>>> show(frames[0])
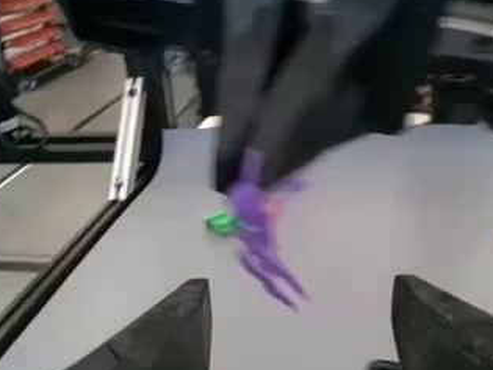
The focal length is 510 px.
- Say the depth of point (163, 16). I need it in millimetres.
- Point (163, 16) sits about 175 mm away.
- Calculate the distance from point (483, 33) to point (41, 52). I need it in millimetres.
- My estimate is 4705 mm.
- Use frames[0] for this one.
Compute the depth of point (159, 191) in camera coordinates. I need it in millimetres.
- 568 mm from the camera.
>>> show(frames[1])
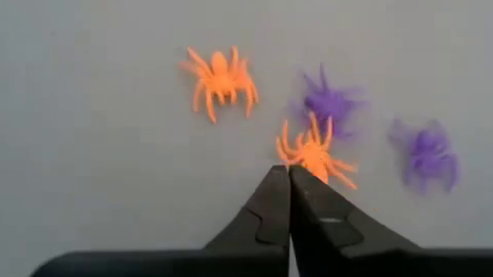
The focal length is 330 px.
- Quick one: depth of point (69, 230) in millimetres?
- 101 mm from the camera.
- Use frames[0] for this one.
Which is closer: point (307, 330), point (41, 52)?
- Going with point (307, 330).
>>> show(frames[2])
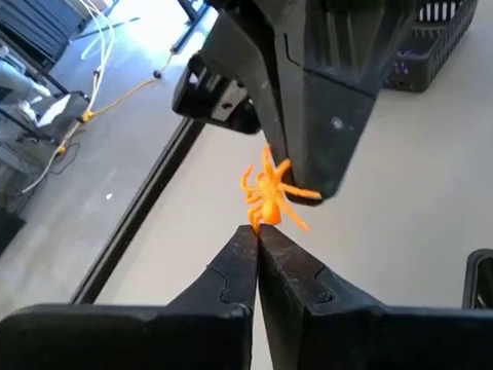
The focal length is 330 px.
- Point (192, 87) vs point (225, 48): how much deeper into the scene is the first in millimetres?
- Estimated 47 mm.
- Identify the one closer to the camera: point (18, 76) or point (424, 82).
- Point (424, 82) is closest.
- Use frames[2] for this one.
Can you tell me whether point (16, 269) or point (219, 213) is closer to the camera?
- The closer one is point (219, 213).
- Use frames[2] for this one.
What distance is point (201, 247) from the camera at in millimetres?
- Point (201, 247) sits about 321 mm away.
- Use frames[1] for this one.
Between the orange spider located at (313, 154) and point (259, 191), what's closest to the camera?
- It looks like point (259, 191) is nearer.
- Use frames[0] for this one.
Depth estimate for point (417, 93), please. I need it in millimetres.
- Around 141 mm.
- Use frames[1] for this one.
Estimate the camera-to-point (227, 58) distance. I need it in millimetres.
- About 132 mm.
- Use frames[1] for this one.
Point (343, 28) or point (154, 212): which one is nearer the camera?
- Point (154, 212), it seems.
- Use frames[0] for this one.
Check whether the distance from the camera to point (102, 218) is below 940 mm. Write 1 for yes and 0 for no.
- 1
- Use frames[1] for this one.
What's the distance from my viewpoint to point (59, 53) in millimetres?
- 119 mm.
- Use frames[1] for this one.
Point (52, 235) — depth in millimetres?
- Roughly 99 mm.
